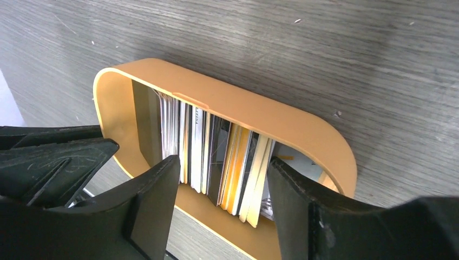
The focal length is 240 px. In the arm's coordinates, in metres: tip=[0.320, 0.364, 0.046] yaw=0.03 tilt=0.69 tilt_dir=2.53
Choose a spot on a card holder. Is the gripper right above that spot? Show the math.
Card holder: pixel (209, 90)
Going straight down, the gripper lands at: (232, 152)
Offset right in the picture: about -0.011 m
Offset up in the picture: about 0.044 m
Picture right, in the arm's axes = (cos(yaw), sin(yaw)) = (cos(0.03), sin(0.03)) = (1.000, 0.030)
Picture up, in the arm's axes = (-sin(yaw), cos(yaw)) = (-0.030, 1.000)
Move = offset right * picture right + offset up * picture up = -0.011 * (1.000, 0.030) + 0.044 * (-0.030, 1.000) = (-0.012, 0.044) m
Goal = tip + move = (0.320, 0.364) + (-0.012, 0.044) = (0.308, 0.408) m
Length of the move = sqrt((-0.012)^2 + 0.044^2) = 0.046 m
Lined up (within 0.02 m)? 0.046 >= 0.02, so no
